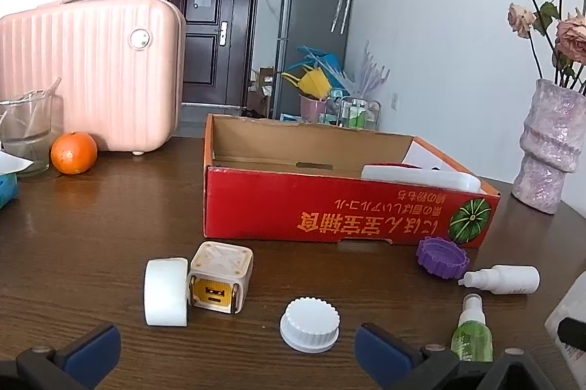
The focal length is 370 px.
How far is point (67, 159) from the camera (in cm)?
43.4
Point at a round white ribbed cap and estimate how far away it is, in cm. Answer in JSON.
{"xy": [310, 322], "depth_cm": 23.4}
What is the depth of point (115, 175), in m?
0.462
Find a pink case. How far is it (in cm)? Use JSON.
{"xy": [116, 47], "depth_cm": 43.4}
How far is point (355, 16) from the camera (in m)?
2.381
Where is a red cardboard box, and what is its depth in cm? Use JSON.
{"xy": [277, 179], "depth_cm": 31.1}
